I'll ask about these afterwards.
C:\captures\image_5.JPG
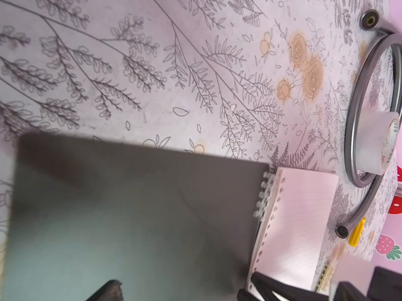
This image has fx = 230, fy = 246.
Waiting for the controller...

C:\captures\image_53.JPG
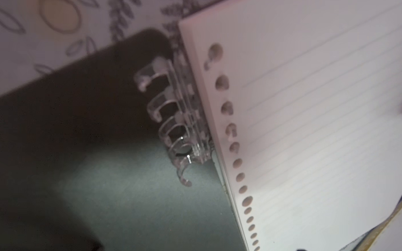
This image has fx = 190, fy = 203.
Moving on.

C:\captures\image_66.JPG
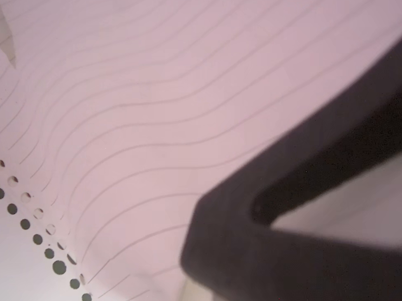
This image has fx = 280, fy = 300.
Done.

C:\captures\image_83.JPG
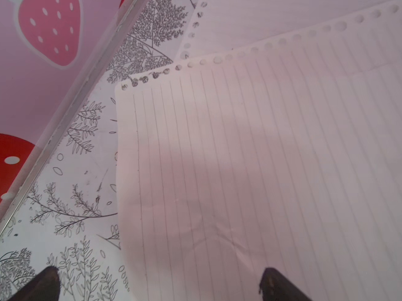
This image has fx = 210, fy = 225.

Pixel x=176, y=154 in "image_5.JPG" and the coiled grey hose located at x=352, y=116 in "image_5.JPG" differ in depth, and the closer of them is pixel x=176, y=154 in "image_5.JPG".
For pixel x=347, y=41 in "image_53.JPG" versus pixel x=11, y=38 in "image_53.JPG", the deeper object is pixel x=347, y=41 in "image_53.JPG".
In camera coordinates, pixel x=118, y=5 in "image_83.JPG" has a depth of 203 mm.
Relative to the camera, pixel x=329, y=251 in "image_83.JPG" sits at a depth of 126 mm.
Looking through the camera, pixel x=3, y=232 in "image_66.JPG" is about 161 mm away.
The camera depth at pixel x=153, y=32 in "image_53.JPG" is 63 mm.
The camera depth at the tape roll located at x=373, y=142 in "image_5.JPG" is 316 mm.
